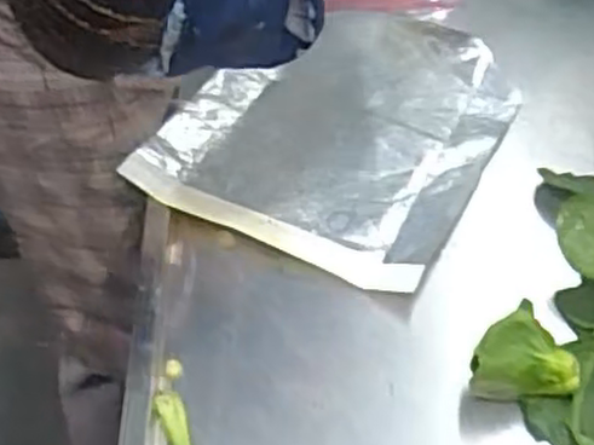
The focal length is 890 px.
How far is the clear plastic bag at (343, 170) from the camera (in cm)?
80.3
